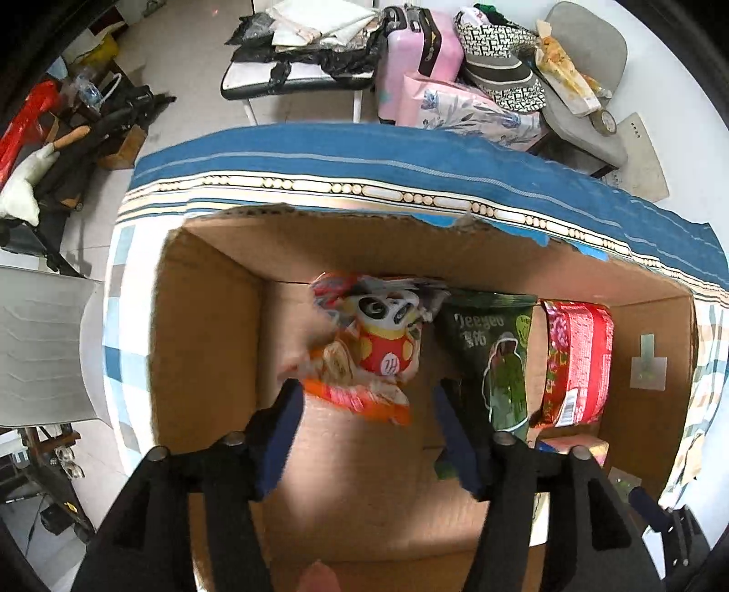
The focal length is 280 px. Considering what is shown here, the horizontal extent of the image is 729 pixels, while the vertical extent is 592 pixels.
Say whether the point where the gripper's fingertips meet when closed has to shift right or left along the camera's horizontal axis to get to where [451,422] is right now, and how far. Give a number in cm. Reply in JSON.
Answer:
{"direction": "right", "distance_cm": 3.0}

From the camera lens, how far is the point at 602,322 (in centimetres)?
16.1

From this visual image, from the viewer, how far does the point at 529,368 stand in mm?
189

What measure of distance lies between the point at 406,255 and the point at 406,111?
0.810 m

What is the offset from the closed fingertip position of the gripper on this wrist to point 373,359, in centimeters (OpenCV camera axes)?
(0.4, -1.0, 0.7)

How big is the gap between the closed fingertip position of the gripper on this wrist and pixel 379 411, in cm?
3.2

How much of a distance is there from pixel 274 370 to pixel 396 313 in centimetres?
9.4

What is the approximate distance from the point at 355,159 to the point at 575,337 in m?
0.212

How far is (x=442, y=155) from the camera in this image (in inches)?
7.63

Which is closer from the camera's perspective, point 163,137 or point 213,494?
point 213,494

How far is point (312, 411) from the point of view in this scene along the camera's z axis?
0.581 feet

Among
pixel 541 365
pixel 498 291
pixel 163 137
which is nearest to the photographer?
pixel 498 291

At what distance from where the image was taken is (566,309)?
0.172 m

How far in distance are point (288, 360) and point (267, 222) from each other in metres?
0.113

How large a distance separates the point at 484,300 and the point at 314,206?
0.128 m

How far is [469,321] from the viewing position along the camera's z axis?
160mm

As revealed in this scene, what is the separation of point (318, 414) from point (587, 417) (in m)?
0.210

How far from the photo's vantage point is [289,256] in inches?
4.82

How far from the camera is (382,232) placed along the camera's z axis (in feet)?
0.309

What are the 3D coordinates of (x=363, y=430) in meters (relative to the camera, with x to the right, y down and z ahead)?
(-0.003, 0.082, 0.178)

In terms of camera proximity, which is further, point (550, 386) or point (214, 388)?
point (550, 386)

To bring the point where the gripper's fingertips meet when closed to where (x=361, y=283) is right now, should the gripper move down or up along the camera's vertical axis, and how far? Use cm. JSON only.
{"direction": "up", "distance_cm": 4.9}

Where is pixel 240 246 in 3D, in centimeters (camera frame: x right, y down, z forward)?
(-5.2, -2.7, 10.6)

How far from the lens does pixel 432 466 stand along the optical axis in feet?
0.592

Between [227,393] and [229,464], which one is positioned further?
[227,393]

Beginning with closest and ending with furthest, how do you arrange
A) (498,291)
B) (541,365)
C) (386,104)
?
(498,291)
(541,365)
(386,104)

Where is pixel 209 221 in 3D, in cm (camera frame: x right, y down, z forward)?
(-5.4, -3.0, 8.2)
